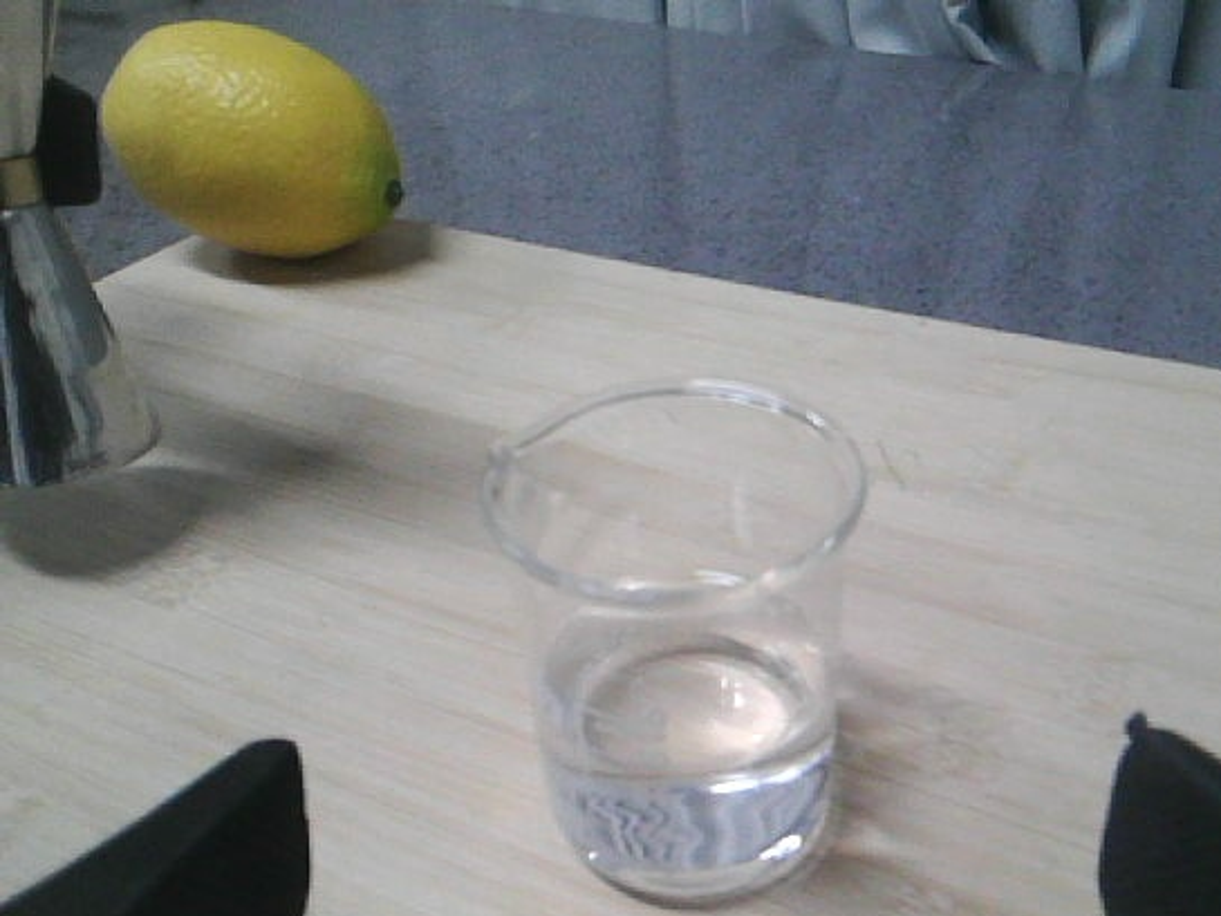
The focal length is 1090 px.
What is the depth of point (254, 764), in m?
0.10
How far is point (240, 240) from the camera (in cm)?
32.3
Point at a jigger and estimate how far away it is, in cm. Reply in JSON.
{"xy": [77, 415], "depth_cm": 21.0}
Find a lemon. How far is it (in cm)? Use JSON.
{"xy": [240, 133], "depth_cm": 30.1}
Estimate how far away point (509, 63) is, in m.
0.59
